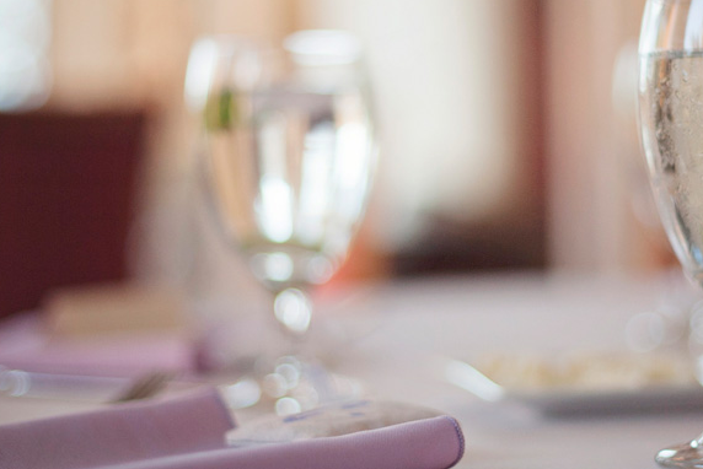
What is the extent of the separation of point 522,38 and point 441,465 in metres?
5.52

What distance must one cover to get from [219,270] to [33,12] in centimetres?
113

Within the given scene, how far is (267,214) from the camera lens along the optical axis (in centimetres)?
79

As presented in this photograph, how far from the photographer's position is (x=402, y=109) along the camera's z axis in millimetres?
5552

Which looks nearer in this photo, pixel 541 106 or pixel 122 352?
pixel 122 352

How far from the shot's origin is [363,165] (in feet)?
2.64

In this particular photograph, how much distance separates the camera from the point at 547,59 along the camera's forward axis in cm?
582

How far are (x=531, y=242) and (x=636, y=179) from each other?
184 inches

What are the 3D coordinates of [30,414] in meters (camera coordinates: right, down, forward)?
(-0.19, 0.11, 0.75)

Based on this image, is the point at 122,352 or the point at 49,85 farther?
the point at 49,85

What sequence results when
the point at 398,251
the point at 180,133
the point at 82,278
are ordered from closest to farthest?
the point at 82,278
the point at 180,133
the point at 398,251

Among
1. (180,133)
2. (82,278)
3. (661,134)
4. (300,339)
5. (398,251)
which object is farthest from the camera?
(398,251)

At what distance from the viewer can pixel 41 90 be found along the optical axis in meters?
4.46

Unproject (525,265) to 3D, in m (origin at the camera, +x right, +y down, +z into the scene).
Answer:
(0.86, 0.16, 5.99)

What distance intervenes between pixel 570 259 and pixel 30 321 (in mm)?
4391

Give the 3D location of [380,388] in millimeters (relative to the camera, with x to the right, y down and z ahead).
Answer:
(20, 107, 848)

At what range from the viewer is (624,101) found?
4.28 feet

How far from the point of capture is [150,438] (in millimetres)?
548

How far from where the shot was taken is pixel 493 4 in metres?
5.80

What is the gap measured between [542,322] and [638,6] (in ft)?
13.7

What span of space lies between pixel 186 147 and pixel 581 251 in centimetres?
202

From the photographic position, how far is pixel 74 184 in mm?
2037

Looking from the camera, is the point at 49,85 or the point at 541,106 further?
the point at 541,106
